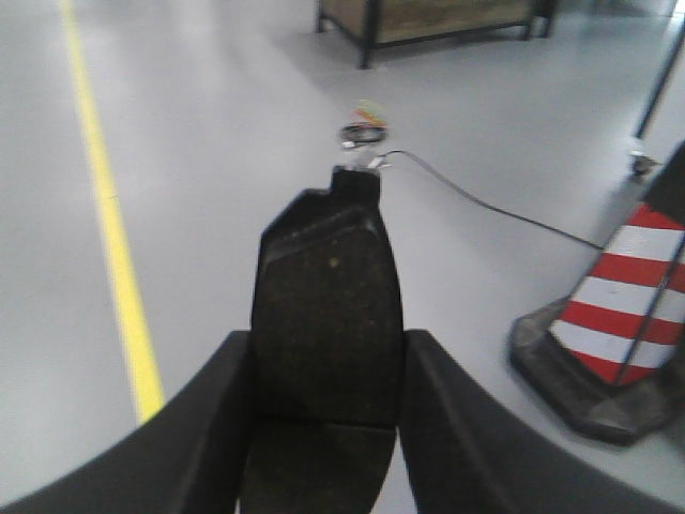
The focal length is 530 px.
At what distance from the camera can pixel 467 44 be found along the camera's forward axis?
3.101 metres

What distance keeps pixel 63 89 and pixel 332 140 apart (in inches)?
55.09

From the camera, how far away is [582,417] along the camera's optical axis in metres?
1.163

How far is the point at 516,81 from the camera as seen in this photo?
2689 mm

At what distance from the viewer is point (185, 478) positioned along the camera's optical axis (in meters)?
0.072

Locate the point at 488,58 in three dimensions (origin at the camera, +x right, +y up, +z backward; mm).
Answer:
(885, 972, -2922)

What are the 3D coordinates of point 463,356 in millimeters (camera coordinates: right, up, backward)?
(347, -312, -1353)

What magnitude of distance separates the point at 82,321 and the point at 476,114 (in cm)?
183.5

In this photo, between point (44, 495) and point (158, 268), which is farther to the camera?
point (158, 268)

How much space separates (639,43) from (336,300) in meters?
3.637

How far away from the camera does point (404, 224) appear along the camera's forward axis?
1779 millimetres

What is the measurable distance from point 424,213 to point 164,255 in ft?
2.872

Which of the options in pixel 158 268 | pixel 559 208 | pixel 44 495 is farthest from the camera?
pixel 559 208

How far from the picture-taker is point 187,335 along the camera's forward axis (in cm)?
140.3

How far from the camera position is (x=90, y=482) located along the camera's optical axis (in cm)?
6.9

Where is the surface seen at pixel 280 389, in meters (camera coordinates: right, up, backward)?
(-0.011, -0.036, -0.121)

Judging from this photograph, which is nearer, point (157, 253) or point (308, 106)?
point (157, 253)

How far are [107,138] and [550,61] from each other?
90.75 inches

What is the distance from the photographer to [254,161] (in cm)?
209.0

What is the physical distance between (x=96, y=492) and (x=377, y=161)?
2.038 meters

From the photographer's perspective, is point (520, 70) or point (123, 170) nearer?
point (123, 170)

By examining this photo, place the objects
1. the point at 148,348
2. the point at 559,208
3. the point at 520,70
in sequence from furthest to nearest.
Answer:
the point at 520,70 → the point at 559,208 → the point at 148,348

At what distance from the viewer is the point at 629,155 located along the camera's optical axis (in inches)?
83.71
